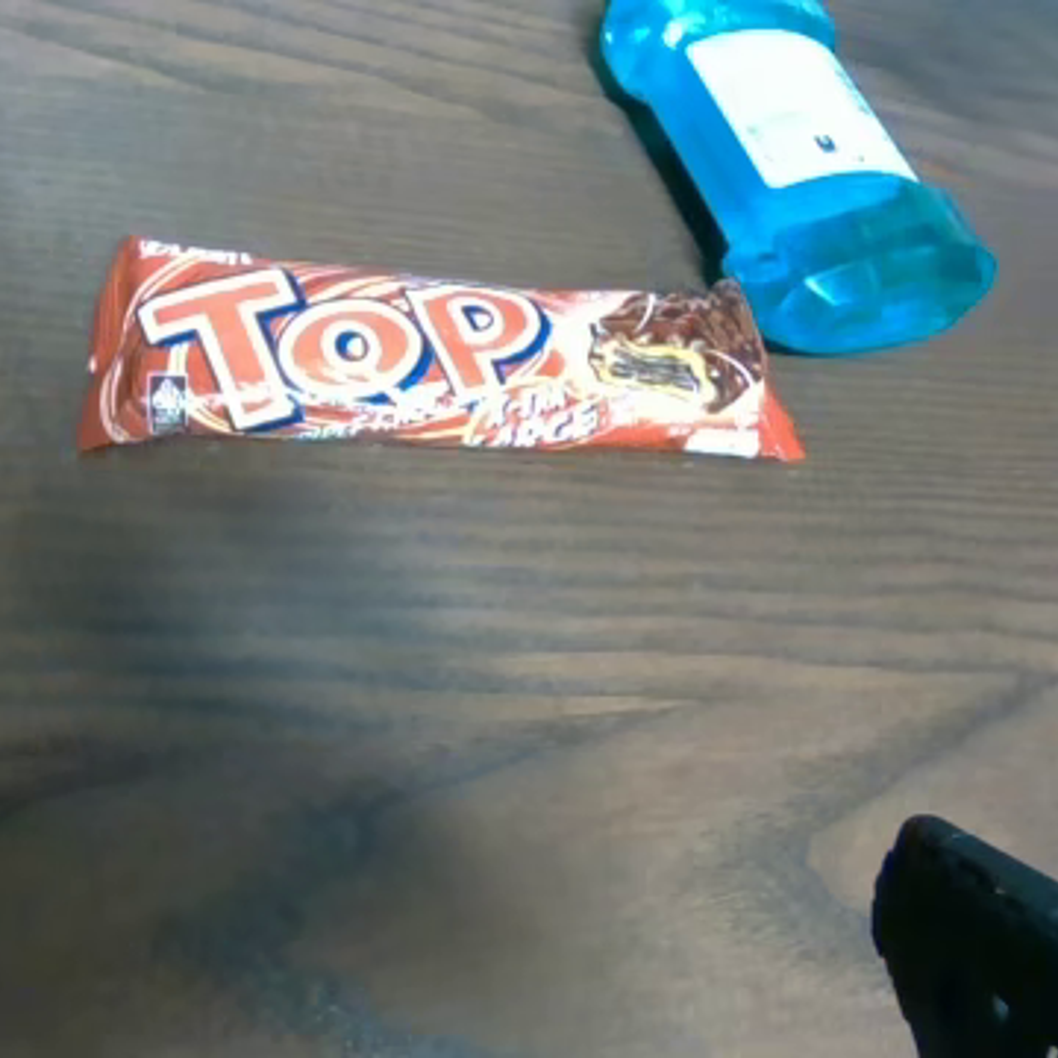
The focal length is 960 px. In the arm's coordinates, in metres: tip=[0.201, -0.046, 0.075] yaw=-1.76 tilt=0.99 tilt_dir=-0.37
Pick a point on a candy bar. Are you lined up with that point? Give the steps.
Candy bar: at (251, 348)
Going straight down, the gripper lands at: (281, 951)
Offset right in the image ≈ -0.017 m
Offset up in the image ≈ 0.118 m
Image right, in the arm's axes = (cos(yaw), sin(yaw)) = (cos(-1.76), sin(-1.76)) = (-0.188, -0.982)
Image up, in the arm's axes = (-sin(yaw), cos(yaw)) = (0.982, -0.188)
Move = offset right × image right + offset up × image up = -0.017 × (-0.188, -0.982) + 0.118 × (0.982, -0.188) = (0.119, -0.005) m
New position = tip + move = (0.201, -0.046) + (0.119, -0.005) = (0.320, -0.051) m
Length of the move = √(0.119² + (-0.005)²) = 0.119 m
Lined up (within 0.02 m)? 0.119 ≥ 0.02, so no
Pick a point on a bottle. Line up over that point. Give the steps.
Bottle: at (859, 260)
Going straight down, the gripper lands at: (281, 951)
Offset right in the image ≈ 0.132 m
Offset up in the image ≈ 0.165 m
Image right, in the arm's axes = (cos(yaw), sin(yaw)) = (cos(-1.76), sin(-1.76)) = (-0.188, -0.982)
Image up, in the arm's axes = (-sin(yaw), cos(yaw)) = (0.982, -0.188)
Move = offset right × image right + offset up × image up = 0.132 × (-0.188, -0.982) + 0.165 × (0.982, -0.188) = (0.137, -0.161) m
New position = tip + move = (0.201, -0.046) + (0.137, -0.161) = (0.338, -0.207) m
Length of the move = √(0.137² + (-0.161)²) = 0.211 m
Already lined up (within 0.02 m)? 0.211 ≥ 0.02, so no
